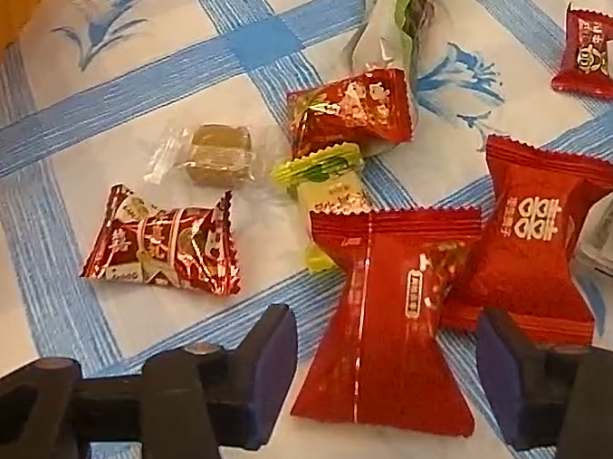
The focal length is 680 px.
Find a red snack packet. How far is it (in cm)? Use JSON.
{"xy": [378, 368], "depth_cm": 17.9}
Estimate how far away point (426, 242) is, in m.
0.195
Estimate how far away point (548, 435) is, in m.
0.092
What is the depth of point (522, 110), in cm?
26.9
